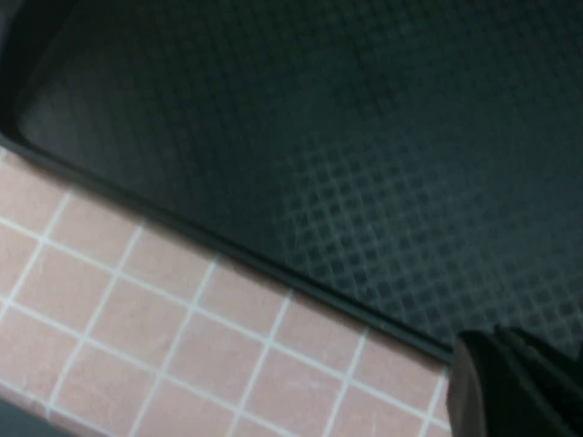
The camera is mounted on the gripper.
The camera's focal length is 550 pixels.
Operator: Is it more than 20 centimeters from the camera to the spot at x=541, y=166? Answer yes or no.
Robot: Yes.
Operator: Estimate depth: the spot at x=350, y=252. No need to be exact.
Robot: Approx. 33 centimeters.
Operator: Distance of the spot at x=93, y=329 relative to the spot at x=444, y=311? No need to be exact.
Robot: Approx. 20 centimeters.
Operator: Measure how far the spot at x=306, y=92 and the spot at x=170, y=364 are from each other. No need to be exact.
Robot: Approx. 19 centimeters.
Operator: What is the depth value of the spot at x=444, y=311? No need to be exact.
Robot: Approx. 32 centimeters.
